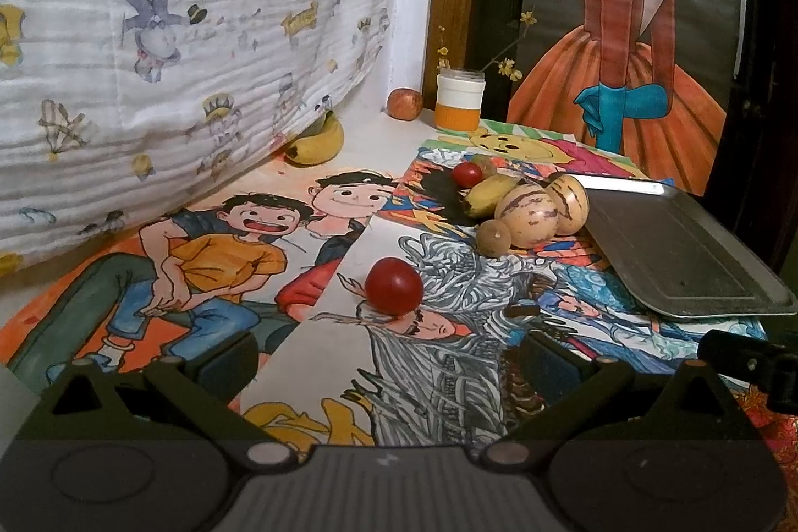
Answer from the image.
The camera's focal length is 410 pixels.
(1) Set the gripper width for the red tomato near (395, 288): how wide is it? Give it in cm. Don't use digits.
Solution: Three centimetres
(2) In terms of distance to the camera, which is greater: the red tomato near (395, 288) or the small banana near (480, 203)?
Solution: The small banana
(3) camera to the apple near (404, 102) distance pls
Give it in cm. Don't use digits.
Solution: Seventy centimetres
